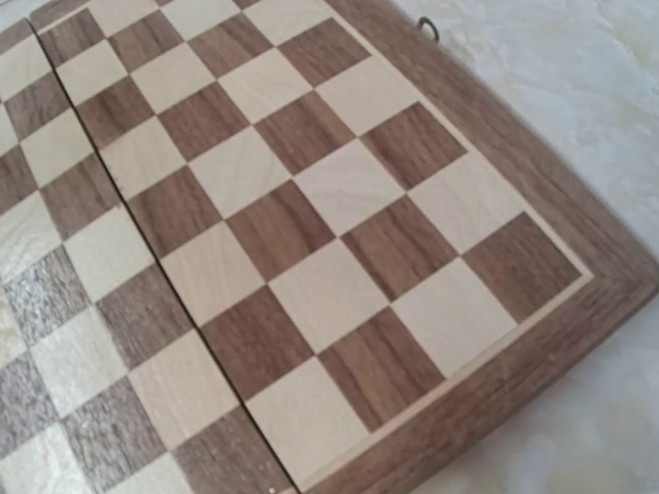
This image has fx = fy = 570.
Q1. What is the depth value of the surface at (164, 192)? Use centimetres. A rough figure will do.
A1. 21

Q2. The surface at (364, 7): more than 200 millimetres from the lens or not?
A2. Yes

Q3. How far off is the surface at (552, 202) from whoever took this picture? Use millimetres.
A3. 198

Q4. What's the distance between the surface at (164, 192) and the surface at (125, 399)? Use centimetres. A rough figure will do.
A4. 8

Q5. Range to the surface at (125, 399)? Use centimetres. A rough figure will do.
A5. 18

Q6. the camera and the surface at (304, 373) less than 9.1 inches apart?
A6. Yes

